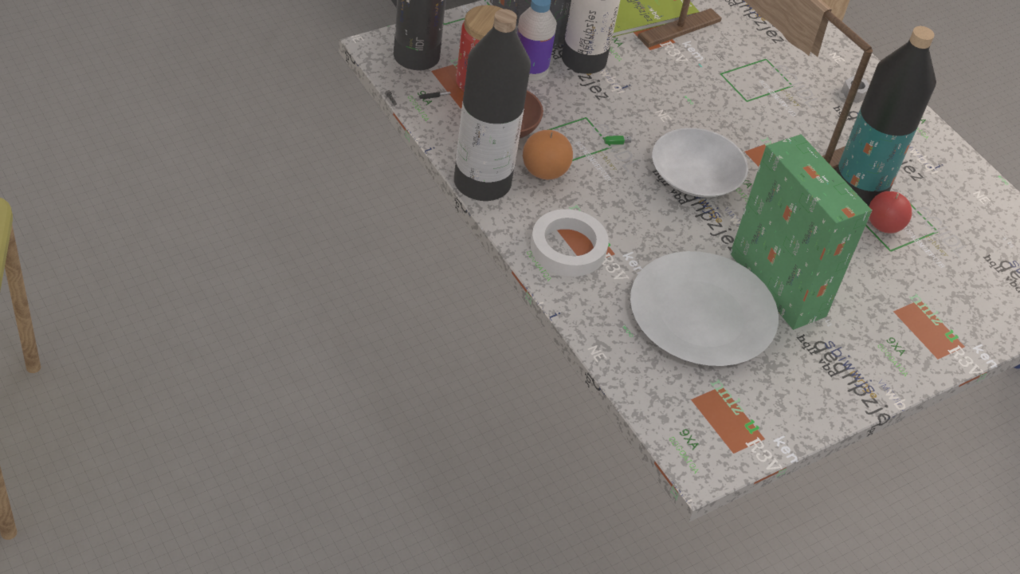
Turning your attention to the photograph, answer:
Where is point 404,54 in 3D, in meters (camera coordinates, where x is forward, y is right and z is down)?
(2.342, -0.169, -0.371)

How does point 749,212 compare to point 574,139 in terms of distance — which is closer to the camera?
point 749,212

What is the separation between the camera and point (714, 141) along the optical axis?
2.295m

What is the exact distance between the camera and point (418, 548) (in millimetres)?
2737

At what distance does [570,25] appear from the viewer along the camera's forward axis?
2356 mm

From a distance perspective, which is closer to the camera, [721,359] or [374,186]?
[721,359]

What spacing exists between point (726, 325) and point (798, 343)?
0.344 ft

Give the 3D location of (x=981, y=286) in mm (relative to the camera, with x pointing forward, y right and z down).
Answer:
(2183, 701, -1)

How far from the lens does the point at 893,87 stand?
2093 mm

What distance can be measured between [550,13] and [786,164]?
0.521m

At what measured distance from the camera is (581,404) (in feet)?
9.851

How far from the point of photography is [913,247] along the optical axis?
7.286 feet

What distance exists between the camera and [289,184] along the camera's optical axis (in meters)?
3.321

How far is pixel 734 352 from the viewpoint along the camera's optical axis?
2.026 m

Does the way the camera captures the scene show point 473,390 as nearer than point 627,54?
No

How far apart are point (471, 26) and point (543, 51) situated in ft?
0.472

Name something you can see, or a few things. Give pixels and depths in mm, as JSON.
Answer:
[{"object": "bowl", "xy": [700, 162], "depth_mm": 2286}, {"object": "plug", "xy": [617, 139], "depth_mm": 2289}]

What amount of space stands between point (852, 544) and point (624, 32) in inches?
43.64
